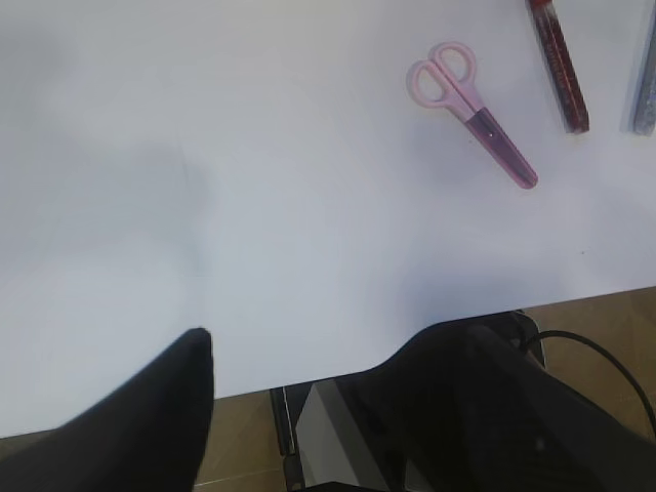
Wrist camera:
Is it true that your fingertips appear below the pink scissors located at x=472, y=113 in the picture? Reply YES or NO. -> YES.
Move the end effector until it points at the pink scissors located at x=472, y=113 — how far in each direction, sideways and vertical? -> Right 102mm, then up 19mm.
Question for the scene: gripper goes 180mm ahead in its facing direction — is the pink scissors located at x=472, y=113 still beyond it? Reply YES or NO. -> YES.
